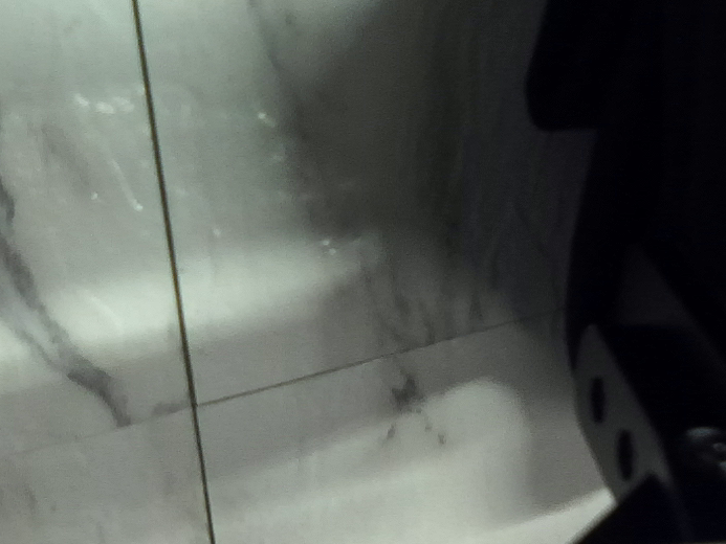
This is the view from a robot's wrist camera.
Is the point at (x=258, y=111) farther from the camera than the point at (x=574, y=529), or is it the other way around?
point at (x=574, y=529)

What distance is the point at (x=170, y=378) from the camera at? Measure in centimeters. Just the number.
18.8

Estimate the real-world distance between the point at (x=170, y=378) and the point at (x=502, y=213). Measure in centimeters. Just the number.
6.4

Which is nearer to us in this shot, the point at (x=585, y=399) or the point at (x=383, y=197)?
point at (x=585, y=399)

Is the point at (x=502, y=213) in excess of 30cm from the lens? Write 1 for yes and 0 for no.
0

Any idea how far the point at (x=574, y=529) is from the point at (x=383, y=197)? Measure in centimeters. Just the number.
11.7

